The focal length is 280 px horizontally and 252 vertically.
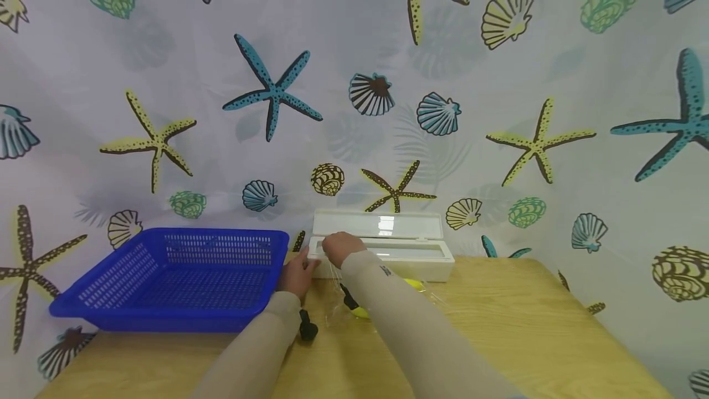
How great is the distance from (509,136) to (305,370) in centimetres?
65.7

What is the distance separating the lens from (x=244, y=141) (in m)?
0.613

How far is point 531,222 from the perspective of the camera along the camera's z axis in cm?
71.0

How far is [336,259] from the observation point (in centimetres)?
52.7

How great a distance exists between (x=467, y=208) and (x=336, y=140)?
39.2 cm

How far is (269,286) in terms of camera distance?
51.7 cm

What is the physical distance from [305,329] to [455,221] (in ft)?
1.582

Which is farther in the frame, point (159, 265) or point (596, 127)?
point (159, 265)

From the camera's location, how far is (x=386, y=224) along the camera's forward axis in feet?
6.837

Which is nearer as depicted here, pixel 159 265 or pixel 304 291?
pixel 304 291

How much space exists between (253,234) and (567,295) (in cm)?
75.7

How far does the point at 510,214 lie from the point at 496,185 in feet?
0.339

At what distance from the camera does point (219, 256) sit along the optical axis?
685mm

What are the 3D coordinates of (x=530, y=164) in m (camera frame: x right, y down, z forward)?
(0.408, -0.088, 0.639)

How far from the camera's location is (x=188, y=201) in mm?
682

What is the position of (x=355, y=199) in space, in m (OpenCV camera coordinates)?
(0.007, 0.002, 0.718)

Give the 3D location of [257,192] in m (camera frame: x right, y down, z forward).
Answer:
(-0.231, -0.016, 0.670)

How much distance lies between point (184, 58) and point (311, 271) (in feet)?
1.715

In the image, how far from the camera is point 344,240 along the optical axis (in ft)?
1.842

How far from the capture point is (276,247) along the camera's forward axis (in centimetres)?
62.4
